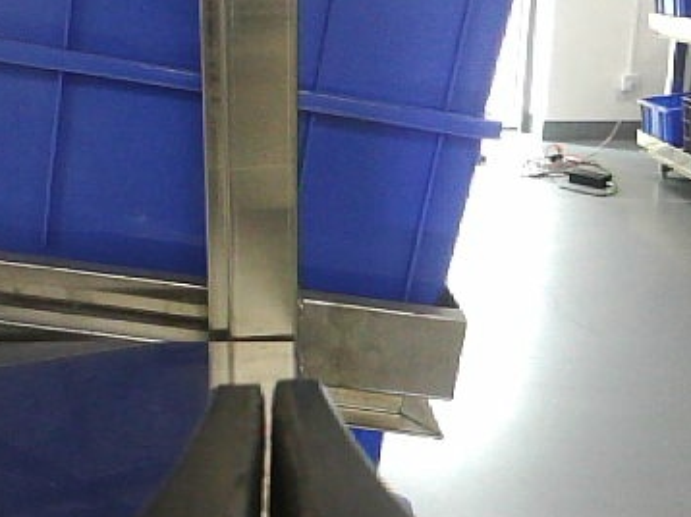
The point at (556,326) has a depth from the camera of 3.252 m.
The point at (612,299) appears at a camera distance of 3.501 m.
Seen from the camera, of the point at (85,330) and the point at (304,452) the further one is the point at (85,330).
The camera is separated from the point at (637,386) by 2.901 m.
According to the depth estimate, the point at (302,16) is 0.709 m from the camera.
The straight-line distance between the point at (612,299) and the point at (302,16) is 2.977 m.
